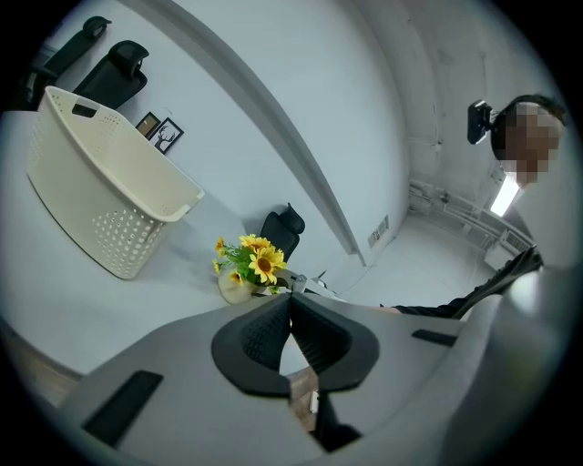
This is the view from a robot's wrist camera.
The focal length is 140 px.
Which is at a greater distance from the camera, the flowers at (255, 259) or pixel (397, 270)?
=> pixel (397, 270)
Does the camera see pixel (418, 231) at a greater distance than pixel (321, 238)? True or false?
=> true
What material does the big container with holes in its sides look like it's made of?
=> It looks like it is made of plastic.
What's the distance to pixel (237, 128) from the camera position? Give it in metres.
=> 0.7m
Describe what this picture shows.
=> A fisheye view from a gripper shows a white table with a cream laundry basket and a small pot of yellow flowers, with black chairs behind and a person with a blurred face at the right.
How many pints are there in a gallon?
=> Eight pints
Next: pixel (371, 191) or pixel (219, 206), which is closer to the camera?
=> pixel (219, 206)
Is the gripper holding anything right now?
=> No, it doesn't appear to be holding anything.
